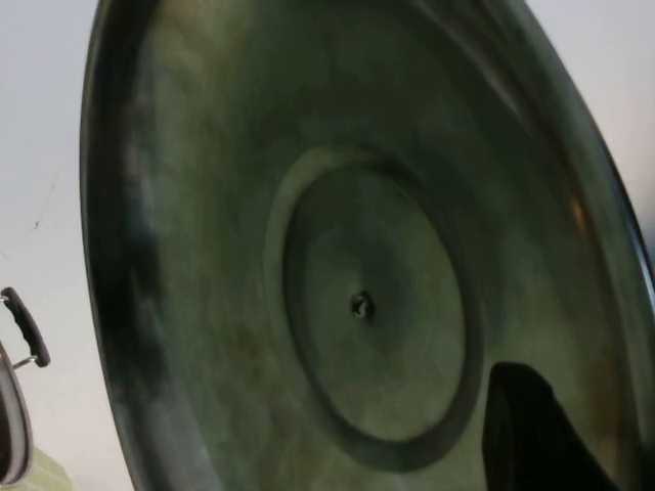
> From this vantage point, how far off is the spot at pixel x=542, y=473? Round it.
About 8 centimetres
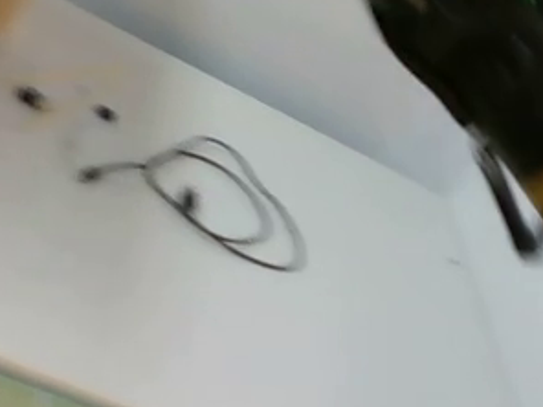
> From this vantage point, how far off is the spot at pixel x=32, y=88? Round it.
About 99 centimetres
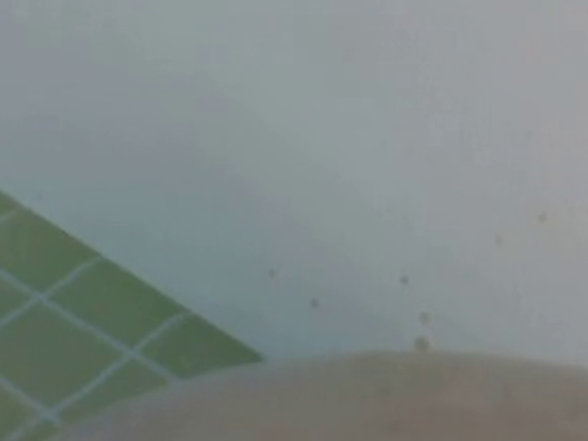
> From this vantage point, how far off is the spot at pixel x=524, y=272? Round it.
About 37 centimetres
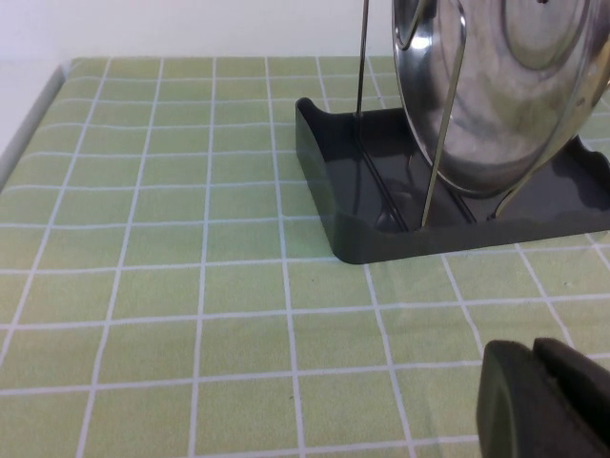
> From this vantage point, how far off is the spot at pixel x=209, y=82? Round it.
About 53 centimetres
